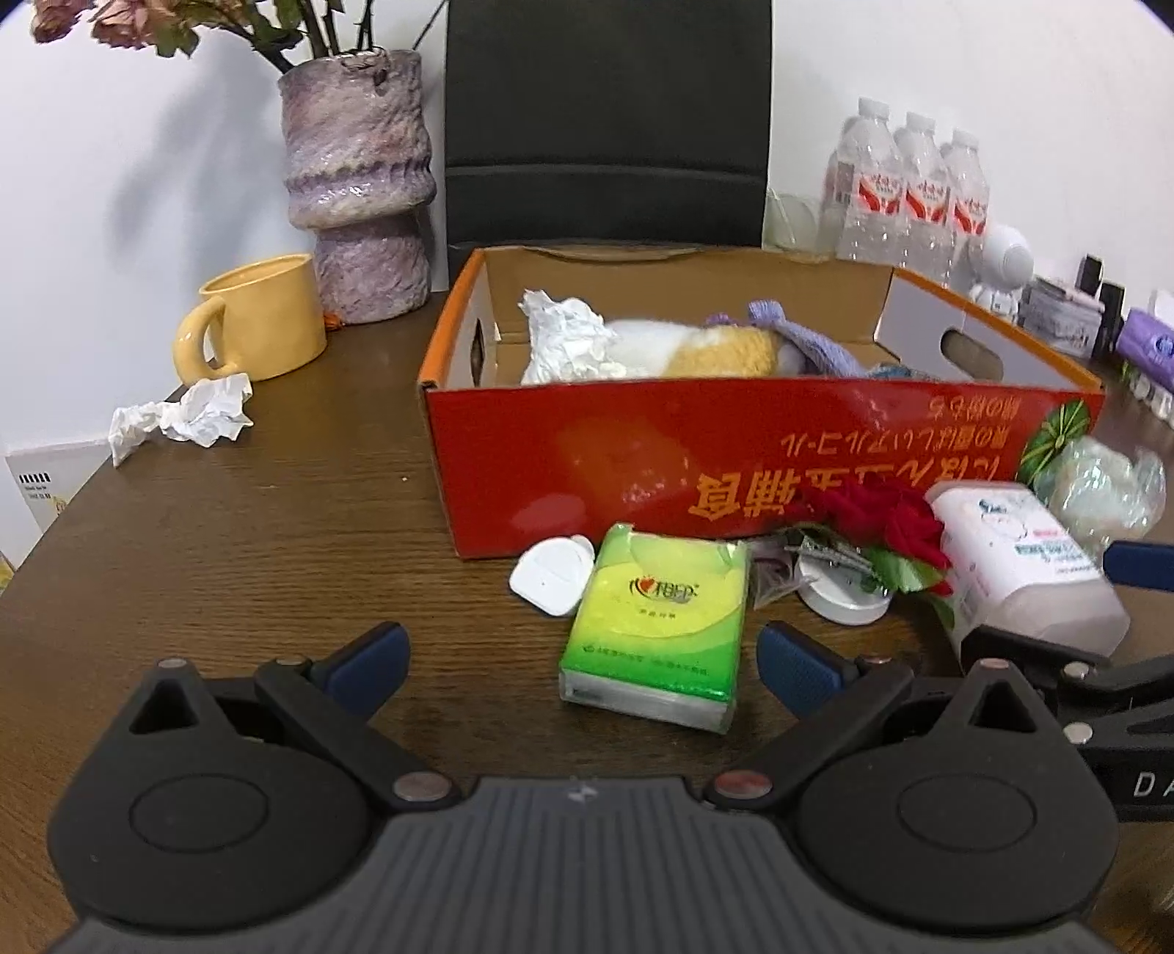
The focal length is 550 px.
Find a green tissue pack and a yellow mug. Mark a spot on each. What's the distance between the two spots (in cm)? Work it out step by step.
Green tissue pack: pixel (657, 624), depth ≈ 15.3 cm
Yellow mug: pixel (257, 319), depth ≈ 32.4 cm
Gap in the image plane ≈ 29.8 cm
Depth gap = 32.4 - 15.3 = 17.1 cm
Straight-line distance = sqrt(gap in the image plane^2 + depth gap^2) = sqrt(29.8^2 + 17.1^2) = 34.4 cm
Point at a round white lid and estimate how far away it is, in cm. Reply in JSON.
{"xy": [844, 599], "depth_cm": 17.2}
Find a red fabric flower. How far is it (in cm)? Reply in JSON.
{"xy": [874, 514], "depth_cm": 15.5}
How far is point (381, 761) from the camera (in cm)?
6.4
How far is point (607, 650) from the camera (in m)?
0.147
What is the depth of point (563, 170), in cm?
36.8
